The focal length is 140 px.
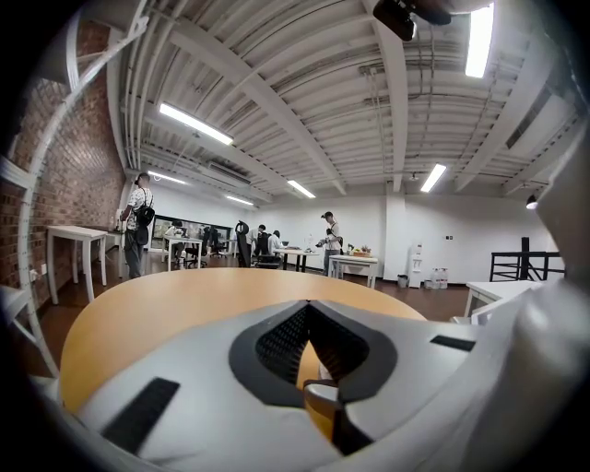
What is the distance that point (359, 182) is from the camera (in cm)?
408.9

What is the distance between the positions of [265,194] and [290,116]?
400.9cm

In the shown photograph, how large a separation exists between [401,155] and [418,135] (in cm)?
52.0

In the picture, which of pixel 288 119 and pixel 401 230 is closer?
pixel 288 119

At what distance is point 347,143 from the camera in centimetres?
243.3

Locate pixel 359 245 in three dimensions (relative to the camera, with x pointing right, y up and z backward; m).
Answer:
(1.677, -0.367, -4.051)

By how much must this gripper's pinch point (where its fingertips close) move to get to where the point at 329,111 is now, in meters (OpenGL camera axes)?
(0.379, 1.965, -1.627)

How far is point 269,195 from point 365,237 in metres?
4.084

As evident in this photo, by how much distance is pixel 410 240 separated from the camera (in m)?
3.272

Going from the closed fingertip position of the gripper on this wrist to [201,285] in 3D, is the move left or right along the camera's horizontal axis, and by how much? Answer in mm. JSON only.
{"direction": "left", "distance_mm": 370}

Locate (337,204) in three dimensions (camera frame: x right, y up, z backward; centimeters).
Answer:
(109.8, 97.4, -447.7)

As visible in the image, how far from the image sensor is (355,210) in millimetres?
4189

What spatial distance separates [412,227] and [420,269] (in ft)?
3.829

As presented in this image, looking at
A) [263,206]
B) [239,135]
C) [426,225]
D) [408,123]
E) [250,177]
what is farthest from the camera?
[263,206]

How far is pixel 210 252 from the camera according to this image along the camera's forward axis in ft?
15.460

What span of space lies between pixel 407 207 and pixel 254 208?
18.330 ft

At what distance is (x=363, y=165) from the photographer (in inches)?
122.19

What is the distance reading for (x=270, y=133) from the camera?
7.623 feet

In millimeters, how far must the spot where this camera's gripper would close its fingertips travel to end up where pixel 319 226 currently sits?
4655

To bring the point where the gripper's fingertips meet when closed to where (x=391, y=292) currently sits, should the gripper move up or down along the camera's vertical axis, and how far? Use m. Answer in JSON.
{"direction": "down", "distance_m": 1.264}

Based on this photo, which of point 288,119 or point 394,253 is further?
point 394,253

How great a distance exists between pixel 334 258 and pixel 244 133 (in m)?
2.969

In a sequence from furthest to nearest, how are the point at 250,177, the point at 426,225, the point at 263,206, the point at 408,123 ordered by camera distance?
the point at 263,206, the point at 250,177, the point at 426,225, the point at 408,123

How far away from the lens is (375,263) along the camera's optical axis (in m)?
2.025

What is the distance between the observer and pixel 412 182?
3291 mm

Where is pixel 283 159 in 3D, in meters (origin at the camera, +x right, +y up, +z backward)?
(-0.526, 1.862, -3.204)

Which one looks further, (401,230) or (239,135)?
(401,230)
